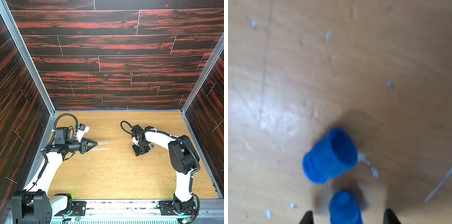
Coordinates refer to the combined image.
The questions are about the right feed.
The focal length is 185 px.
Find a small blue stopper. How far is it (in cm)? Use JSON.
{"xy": [347, 223], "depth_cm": 8.0}
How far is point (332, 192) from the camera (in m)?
0.091
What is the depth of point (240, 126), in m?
0.077
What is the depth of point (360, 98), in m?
0.069
